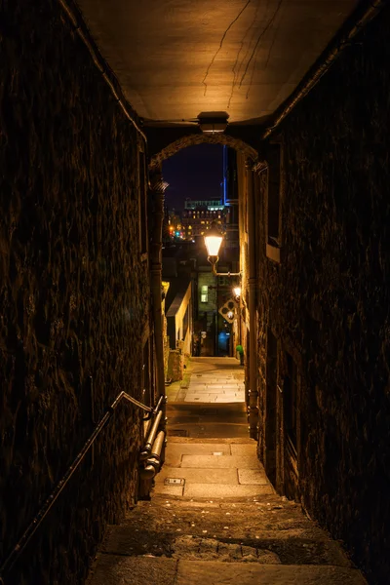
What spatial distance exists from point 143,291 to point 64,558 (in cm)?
489

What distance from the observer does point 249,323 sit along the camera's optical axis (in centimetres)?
1111

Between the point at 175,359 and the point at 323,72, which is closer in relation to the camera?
the point at 323,72

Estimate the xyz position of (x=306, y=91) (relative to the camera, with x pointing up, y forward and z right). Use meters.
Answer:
(1.86, 4.80, 1.03)

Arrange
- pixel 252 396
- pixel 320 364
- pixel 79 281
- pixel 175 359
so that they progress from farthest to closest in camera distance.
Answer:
pixel 175 359 > pixel 252 396 > pixel 320 364 > pixel 79 281

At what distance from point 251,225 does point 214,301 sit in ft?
99.9

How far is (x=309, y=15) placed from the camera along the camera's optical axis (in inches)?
132

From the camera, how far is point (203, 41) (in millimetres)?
3779

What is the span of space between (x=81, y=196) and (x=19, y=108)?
1266 mm

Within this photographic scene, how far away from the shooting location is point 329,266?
4.30 m

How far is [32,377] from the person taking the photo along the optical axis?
271cm

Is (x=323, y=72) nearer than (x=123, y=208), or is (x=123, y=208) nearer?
(x=323, y=72)

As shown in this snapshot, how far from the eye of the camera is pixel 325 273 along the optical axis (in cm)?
443

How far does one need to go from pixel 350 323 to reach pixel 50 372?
207 centimetres

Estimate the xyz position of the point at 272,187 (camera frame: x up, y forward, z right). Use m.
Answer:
(1.59, 7.91, 1.18)

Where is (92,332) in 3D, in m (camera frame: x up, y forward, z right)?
(-0.32, 4.12, -0.82)

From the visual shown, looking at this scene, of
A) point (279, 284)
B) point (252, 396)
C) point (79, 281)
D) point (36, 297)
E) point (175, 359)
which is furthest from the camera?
point (175, 359)

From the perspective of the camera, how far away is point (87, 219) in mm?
3984

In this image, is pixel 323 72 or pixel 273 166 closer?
pixel 323 72

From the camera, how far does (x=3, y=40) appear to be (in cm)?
234

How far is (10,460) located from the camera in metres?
2.43

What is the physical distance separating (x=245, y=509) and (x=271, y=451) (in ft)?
7.10

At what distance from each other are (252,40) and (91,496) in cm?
363
